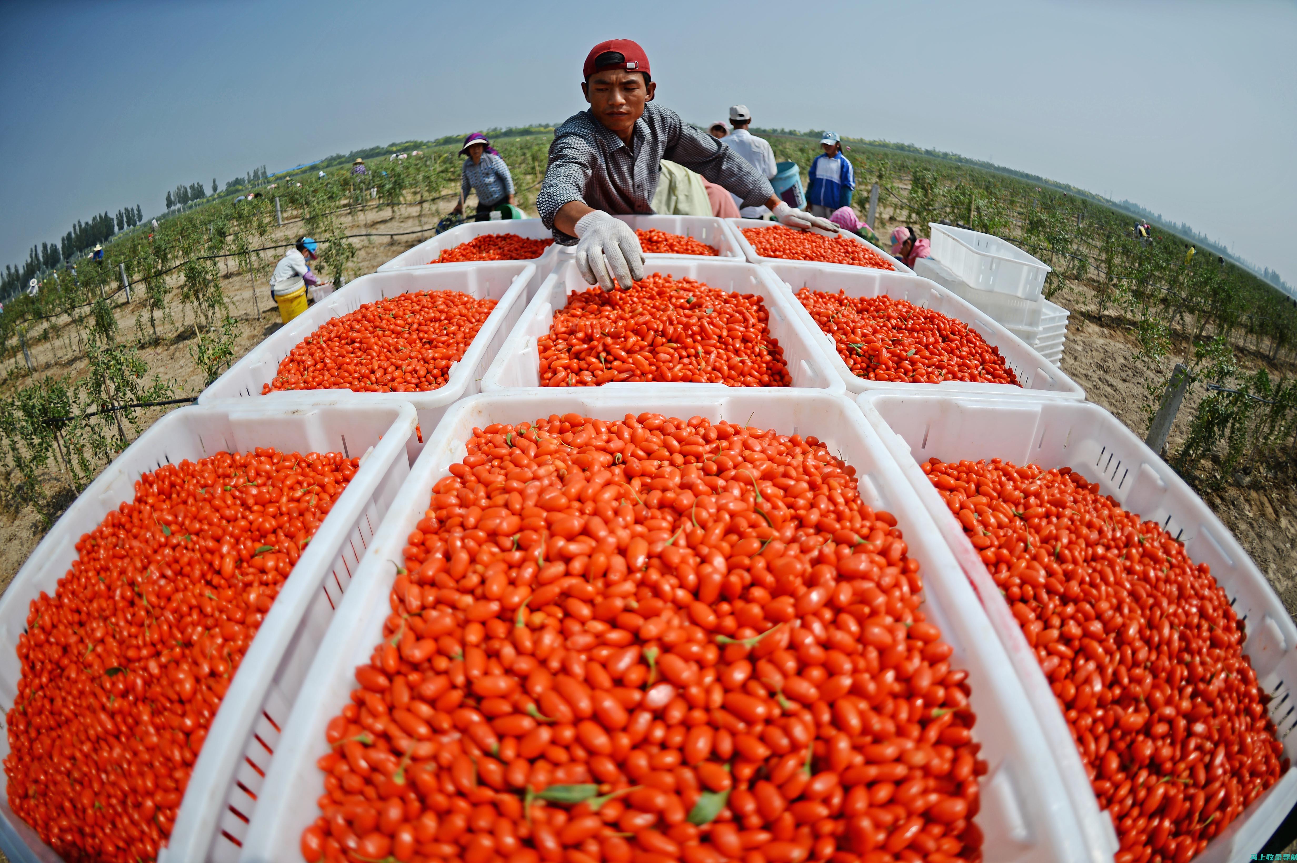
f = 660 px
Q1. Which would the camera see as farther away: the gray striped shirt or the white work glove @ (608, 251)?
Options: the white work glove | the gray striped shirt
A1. the gray striped shirt

